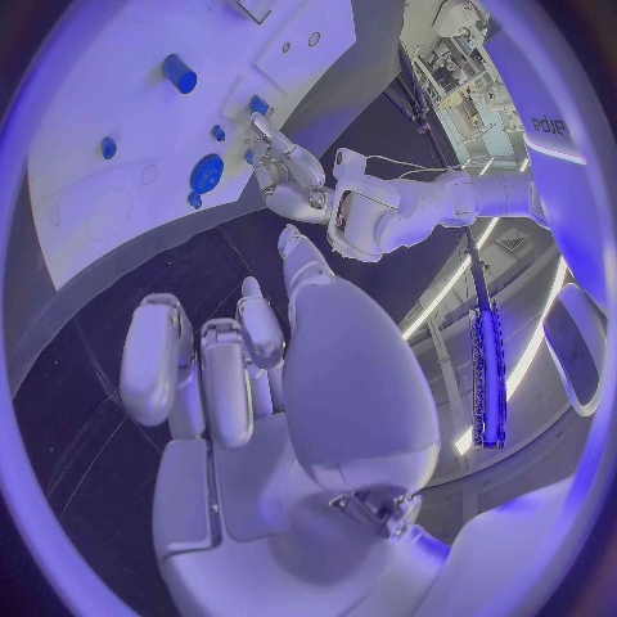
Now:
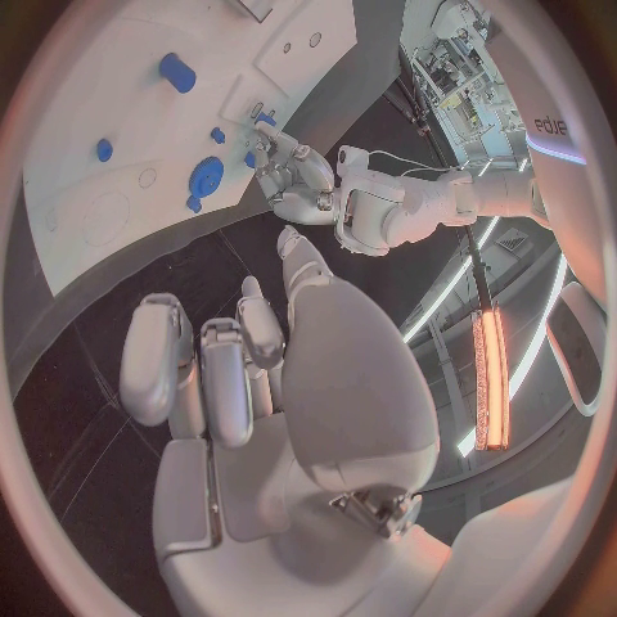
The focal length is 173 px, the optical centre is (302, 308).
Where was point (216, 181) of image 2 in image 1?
[216, 178]
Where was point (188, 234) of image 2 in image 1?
[188, 230]
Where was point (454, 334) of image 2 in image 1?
[453, 333]
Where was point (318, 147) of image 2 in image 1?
[314, 145]
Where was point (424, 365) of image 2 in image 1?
[423, 363]
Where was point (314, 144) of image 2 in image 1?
[310, 143]
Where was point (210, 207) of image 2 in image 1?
[210, 203]
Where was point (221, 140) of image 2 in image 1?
[221, 138]
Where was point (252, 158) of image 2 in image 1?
[251, 155]
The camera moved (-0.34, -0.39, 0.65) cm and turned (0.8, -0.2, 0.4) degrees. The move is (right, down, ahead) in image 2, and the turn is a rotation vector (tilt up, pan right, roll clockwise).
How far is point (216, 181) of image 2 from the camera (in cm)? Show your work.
Match in image 1: (216, 178)
Lens distortion: too large to triangulate
Depth ≈ 22.9 cm
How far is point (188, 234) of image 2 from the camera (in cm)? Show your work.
Match in image 1: (188, 230)
Lens distortion: too large to triangulate
Depth ≈ 30.1 cm
